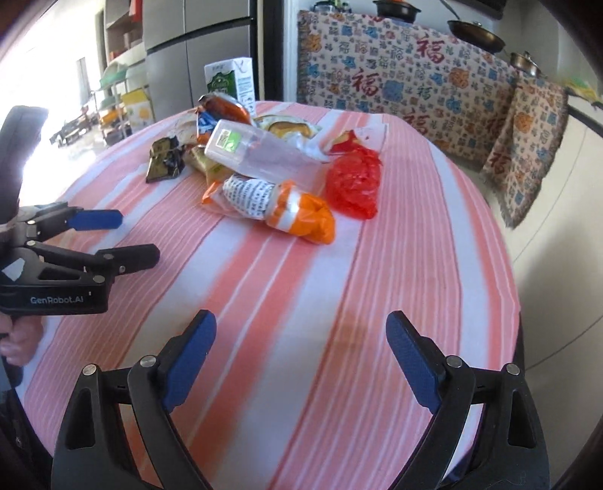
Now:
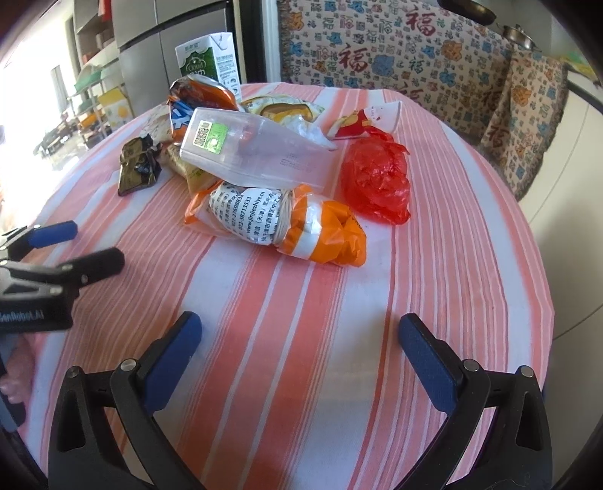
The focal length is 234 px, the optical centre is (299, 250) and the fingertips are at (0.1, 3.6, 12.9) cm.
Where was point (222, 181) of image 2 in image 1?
[234, 173]
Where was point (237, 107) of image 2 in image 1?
[250, 122]
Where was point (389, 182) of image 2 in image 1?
[359, 185]
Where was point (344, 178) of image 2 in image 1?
[327, 182]
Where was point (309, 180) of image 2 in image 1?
[300, 181]
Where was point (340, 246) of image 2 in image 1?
[312, 224]
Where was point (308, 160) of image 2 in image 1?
[302, 167]
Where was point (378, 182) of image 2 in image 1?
[350, 184]
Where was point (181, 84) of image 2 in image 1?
[207, 98]
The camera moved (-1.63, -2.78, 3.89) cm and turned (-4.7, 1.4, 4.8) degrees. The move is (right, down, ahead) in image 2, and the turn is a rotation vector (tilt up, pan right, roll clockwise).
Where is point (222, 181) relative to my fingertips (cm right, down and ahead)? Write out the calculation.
Same point in image 1: (234, 173)
Lens distortion: too large to triangulate
Depth by eye ≈ 11.4 cm
Right of the camera ≈ -4.0 cm
Down from the camera ≈ -3.6 cm
Offset = (right, down, depth) - fingertips = (-4.0, -3.6, 11.4) - (0.1, 3.6, 12.9) = (-4.1, -7.2, -1.5) cm
Between the fingers? no
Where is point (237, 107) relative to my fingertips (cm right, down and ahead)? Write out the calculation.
Same point in image 1: (250, 122)
Lens distortion: too large to triangulate
Depth by eye ≈ 15.8 cm
Right of the camera ≈ -5.0 cm
Down from the camera ≈ -11.5 cm
Offset = (right, down, depth) - fingertips = (-5.0, -11.5, 15.8) - (0.1, 3.6, 12.9) = (-5.1, -15.1, 2.9) cm
Between the fingers? no
